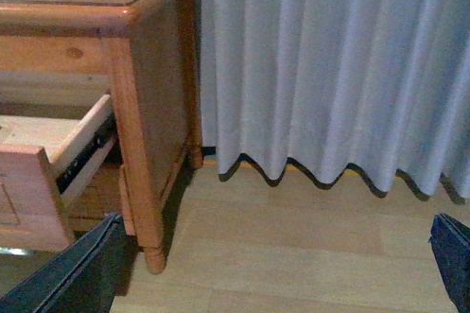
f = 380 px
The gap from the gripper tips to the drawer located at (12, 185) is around 35 centimetres.
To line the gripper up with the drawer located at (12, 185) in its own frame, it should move 24 centimetres to the left and 15 centimetres down.
